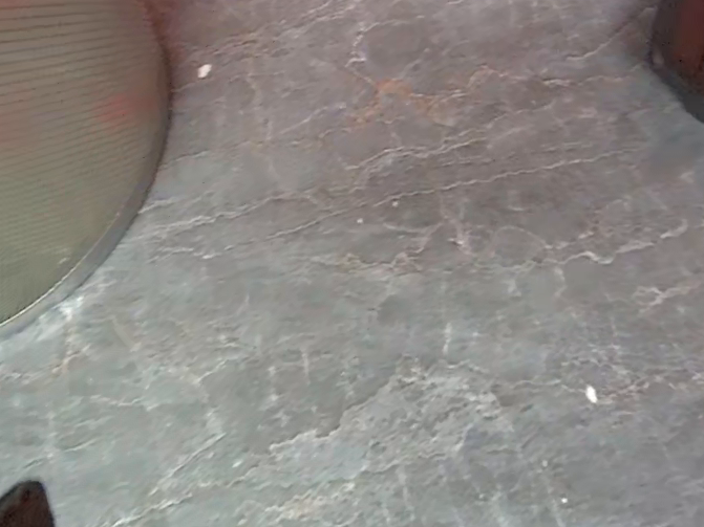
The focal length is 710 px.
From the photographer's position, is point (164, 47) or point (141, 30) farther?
point (164, 47)

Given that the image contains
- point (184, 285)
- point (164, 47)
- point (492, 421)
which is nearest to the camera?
point (492, 421)

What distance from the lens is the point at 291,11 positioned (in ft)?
1.181

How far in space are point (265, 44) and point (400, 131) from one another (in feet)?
0.277

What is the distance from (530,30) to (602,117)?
5.6 centimetres

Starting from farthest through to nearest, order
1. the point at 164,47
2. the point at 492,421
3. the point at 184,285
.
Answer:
the point at 164,47
the point at 184,285
the point at 492,421

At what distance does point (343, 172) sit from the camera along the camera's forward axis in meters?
0.338

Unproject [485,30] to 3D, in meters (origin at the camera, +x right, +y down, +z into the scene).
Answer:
(0.069, -0.112, 0.344)

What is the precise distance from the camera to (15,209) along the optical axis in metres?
0.266

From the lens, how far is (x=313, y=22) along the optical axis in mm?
357

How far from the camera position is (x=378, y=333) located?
1.052 feet

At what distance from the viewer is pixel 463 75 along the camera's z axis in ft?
1.118

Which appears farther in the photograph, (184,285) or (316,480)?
(184,285)

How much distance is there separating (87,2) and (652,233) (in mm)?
256

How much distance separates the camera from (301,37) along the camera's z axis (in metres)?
0.356

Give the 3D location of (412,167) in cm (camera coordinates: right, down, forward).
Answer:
(3.0, -4.5, 33.4)

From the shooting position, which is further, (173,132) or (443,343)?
(173,132)

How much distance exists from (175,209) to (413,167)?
0.116m

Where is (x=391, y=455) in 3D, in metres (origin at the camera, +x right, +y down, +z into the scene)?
(0.018, 0.070, 0.310)

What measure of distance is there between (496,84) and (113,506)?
0.243 m

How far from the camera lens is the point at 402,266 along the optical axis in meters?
0.325

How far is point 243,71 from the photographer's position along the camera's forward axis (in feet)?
1.166

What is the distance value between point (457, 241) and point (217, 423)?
0.417 ft
